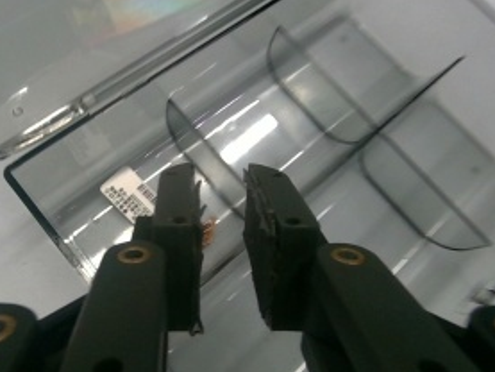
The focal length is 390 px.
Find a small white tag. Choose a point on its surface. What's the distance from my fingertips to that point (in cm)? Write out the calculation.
Where the fingertips would meet: pixel (212, 190), depth ≈ 10.8 cm
Small white tag: pixel (124, 190), depth ≈ 15.5 cm
Ahead = object depth - fingertip depth = 15.5 - 10.8 = 4.7 cm
Right of the fingertips ≈ -3.3 cm
Down from the fingertips ≈ -0.2 cm
Total distance = √(ahead² + right² + down²) = √(4.7² + (-3.3)² + (-0.2)²) = 5.7 cm
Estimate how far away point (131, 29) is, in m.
0.180
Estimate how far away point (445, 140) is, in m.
0.185
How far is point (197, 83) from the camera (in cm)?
16.3
